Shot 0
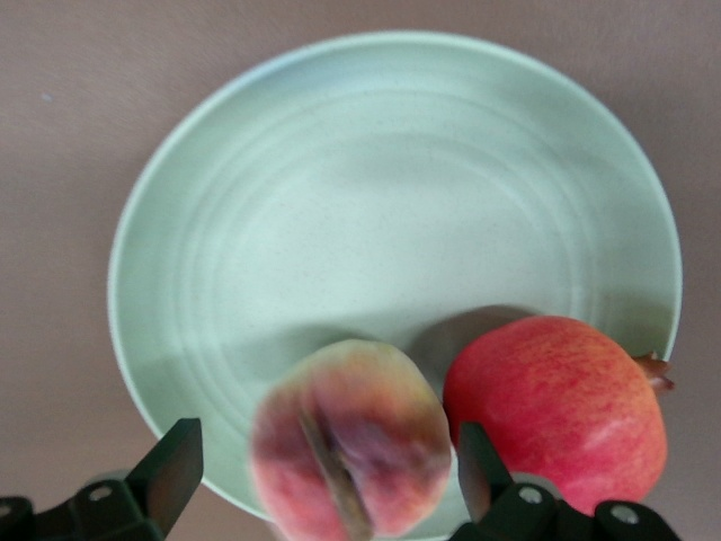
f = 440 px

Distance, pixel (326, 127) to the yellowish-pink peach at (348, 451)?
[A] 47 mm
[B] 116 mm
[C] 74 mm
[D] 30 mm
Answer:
B
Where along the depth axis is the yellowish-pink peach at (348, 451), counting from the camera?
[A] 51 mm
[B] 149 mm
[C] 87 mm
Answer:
B
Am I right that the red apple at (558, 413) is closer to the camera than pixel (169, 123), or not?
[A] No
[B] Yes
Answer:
B
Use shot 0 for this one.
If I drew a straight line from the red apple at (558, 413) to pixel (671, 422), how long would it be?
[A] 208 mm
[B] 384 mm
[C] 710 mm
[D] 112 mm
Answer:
D
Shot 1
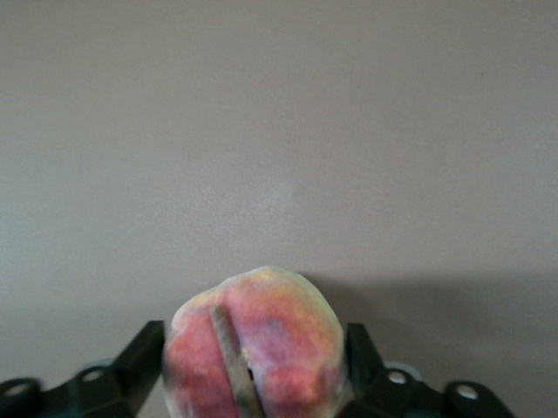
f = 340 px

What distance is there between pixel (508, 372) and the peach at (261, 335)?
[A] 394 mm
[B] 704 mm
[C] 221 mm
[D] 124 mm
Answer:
D
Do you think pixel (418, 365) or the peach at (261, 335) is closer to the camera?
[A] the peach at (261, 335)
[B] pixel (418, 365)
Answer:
A
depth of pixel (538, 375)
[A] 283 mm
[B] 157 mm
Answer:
B
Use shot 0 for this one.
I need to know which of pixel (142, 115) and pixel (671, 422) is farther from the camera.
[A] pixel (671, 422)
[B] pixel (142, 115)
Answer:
A
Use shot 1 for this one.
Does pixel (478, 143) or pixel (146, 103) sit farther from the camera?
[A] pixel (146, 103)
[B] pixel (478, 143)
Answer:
A
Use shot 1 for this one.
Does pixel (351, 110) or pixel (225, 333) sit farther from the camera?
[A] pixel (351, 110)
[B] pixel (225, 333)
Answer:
A
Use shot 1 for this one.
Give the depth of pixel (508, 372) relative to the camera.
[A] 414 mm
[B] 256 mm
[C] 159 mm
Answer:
C
